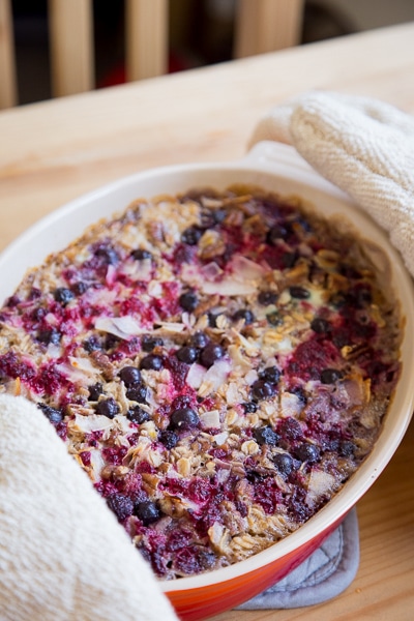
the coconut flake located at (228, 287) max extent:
1.1 inches.
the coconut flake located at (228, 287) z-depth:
28.0 inches.
